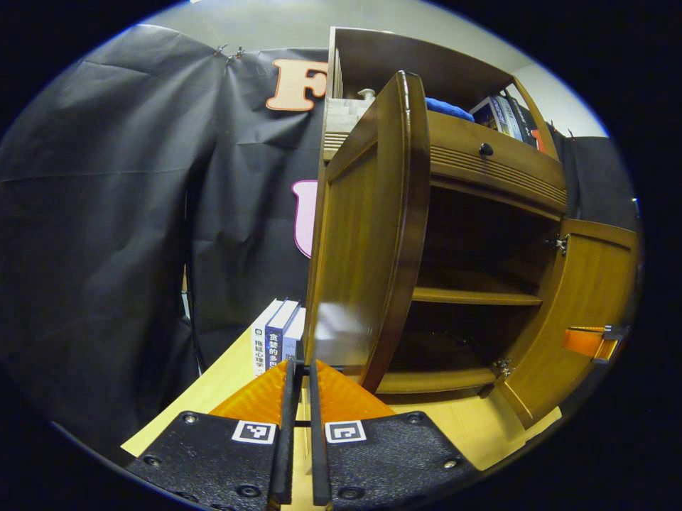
What's the distance between the point at 244,291 and the point at 208,262? In centimeters, please. -> ~17.2 centimeters
From the camera, how far is the point at 322,216? In centimeters, please. -> Its depth is about 33.8 centimeters.
How far is the point at 208,262 from me, looking through this camera? In centimeters, please. -> Roughly 59.4 centimeters from the viewpoint.
What's the distance from my viewpoint to the point at 145,349? In centimeters, please. -> I'd say 40.3 centimeters.
Which of the two, the point at 223,311 or the point at 315,256, is further from the camera? -> The point at 223,311, I'd say.
Need depth of the point at 445,214 from the camera. In centimeters, please. -> Maybe 61.3 centimeters.
How far is the point at 244,291 from me, looking through this camera? In centimeters, please. -> I'd estimate 70.3 centimeters.
